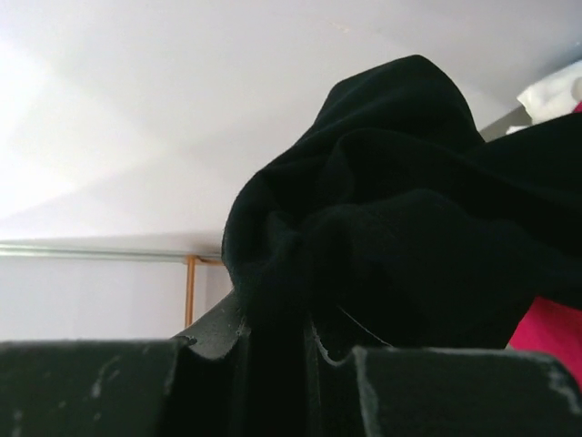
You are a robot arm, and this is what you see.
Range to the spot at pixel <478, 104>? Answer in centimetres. It's roughly 41.8 cm from the lens.
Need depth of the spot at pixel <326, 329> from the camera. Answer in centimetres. The camera is 8.1 cm from the spot at pixel <326, 329>.
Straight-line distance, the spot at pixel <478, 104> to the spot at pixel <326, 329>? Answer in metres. They're about 0.431 m apart.
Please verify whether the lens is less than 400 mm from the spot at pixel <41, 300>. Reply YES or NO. NO
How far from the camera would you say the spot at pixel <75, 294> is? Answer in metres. The depth is 0.972 m.
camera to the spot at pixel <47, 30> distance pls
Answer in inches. Estimated at 11.9 in.
